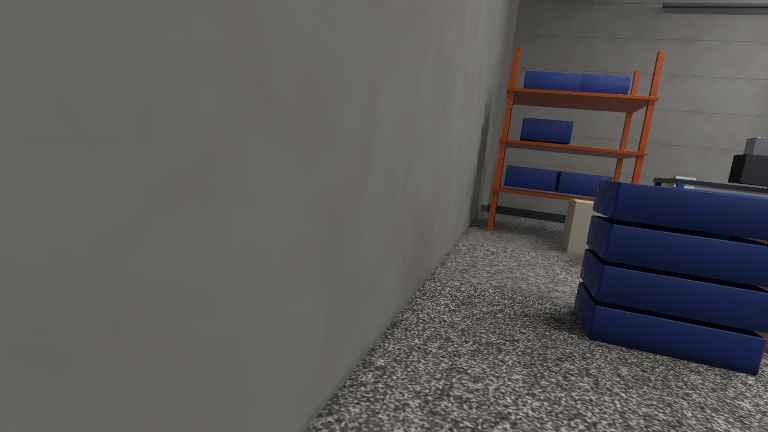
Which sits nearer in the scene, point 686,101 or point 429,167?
point 429,167

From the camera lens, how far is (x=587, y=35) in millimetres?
5569

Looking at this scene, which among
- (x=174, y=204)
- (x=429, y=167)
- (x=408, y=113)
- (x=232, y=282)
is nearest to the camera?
(x=174, y=204)

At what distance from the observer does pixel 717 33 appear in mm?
5138

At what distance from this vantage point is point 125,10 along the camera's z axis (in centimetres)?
34.5

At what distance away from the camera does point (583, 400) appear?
44.27 inches

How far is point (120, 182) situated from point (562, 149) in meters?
4.326

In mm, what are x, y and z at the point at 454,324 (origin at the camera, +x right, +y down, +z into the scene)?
(274, 422, 1562)

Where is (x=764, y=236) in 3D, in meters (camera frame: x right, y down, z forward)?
(1.298, 0.070, 1.370)

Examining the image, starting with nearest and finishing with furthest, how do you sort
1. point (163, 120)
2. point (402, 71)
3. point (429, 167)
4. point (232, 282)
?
point (163, 120) → point (232, 282) → point (402, 71) → point (429, 167)

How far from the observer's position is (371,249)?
1127 millimetres

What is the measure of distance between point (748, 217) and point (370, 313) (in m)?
1.333

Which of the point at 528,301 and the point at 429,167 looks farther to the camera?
the point at 528,301

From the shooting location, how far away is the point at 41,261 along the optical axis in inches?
12.26

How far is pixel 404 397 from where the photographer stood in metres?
1.036

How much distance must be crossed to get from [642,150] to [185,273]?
4229mm

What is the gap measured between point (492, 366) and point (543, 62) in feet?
18.343

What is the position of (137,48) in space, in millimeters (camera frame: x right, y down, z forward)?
(-221, -150, 361)

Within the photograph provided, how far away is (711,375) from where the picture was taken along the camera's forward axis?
1.382 m

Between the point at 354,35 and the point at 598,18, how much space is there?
6060 mm

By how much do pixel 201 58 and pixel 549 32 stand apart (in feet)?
20.807

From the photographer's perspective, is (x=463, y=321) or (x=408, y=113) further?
(x=463, y=321)

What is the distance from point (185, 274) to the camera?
46.0 cm
